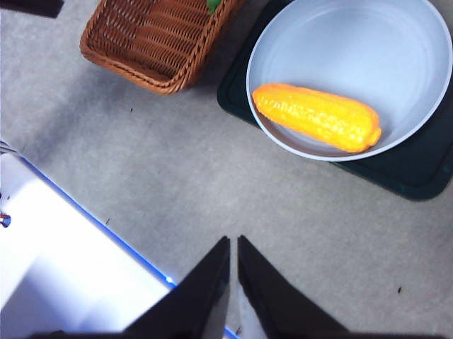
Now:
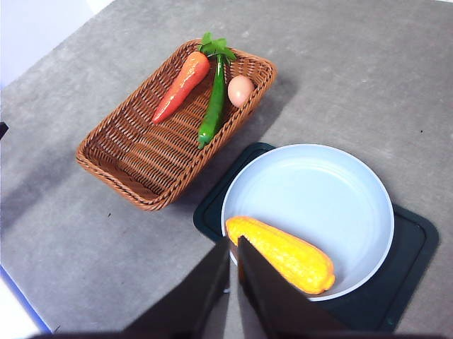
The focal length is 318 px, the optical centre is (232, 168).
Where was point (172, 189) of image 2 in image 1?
[187, 66]
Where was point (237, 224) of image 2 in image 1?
[265, 93]
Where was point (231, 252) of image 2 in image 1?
[263, 125]
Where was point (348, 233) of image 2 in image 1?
[396, 82]
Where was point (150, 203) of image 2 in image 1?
[167, 85]
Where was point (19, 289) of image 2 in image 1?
[65, 192]
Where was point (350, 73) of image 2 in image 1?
out of view
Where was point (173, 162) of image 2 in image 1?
[185, 40]
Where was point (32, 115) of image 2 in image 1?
[30, 21]
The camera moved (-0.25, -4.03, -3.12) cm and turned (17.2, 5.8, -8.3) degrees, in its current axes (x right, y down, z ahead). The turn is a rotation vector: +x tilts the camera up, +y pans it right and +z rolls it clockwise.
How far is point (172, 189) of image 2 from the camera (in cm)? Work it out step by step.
Match in image 1: (187, 66)
Lens distortion: small
Without the rotation = (187, 66) rotated by (-17.2, -5.8, 8.3) degrees = (165, 156)
Parallax in y = 156 - 189 = -33 px
Pixels from centre = 156 - 168 = -12 px
Depth = (focal length * move down - pixels from centre * move ahead) / parallax = (318 * (-4.03) - (-12) * (-3.12)) / (-33) = (-1281.54 - 37.44) / (-33) = -1318.98 / (-33) = 40.0 cm
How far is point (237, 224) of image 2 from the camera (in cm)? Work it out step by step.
Match in image 1: (265, 93)
Lens distortion: small
Without the rotation = (265, 93) rotated by (-17.2, -5.8, 8.3) degrees = (236, 193)
Parallax in y = 193 - 224 = -31 px
Pixels from centre = 193 - 168 = 25 px
Depth = (focal length * move down - pixels from centre * move ahead) / parallax = (318 * (-4.03) - 25 * (-3.12)) / (-31) = (-1281.54 - (-78)) / (-31) = -1203.54 / (-31) = 38.8 cm
